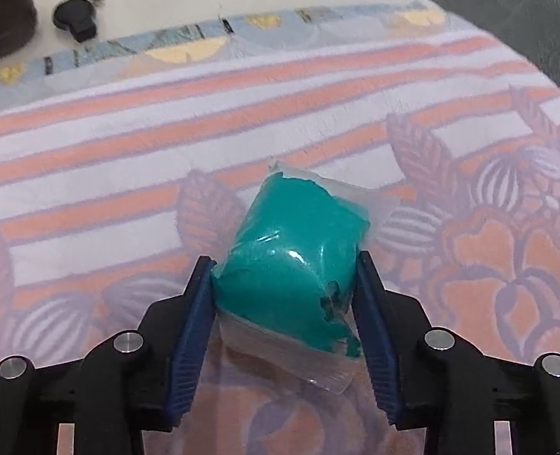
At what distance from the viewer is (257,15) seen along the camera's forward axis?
0.263 m

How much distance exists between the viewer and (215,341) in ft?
0.420

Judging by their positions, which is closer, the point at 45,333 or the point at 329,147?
the point at 45,333

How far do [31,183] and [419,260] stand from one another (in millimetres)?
172

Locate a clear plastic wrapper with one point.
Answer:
(293, 264)

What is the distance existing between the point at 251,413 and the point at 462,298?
0.087m

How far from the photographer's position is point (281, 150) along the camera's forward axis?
0.583 ft

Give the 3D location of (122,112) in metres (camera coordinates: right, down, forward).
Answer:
(-0.081, -0.057, 0.188)

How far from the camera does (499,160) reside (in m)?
0.181

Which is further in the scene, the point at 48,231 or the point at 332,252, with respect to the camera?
the point at 48,231

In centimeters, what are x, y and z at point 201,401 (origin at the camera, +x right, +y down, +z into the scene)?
(-2.5, 5.6, 11.7)

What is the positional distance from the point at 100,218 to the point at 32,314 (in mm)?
49

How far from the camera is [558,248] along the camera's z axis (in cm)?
15.3

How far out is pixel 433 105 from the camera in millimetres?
202

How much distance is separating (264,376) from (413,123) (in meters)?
0.142

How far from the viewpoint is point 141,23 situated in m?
0.255

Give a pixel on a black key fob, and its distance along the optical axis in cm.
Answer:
(74,18), 24.5 cm

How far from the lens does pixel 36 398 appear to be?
0.215ft

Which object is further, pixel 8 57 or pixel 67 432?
pixel 8 57
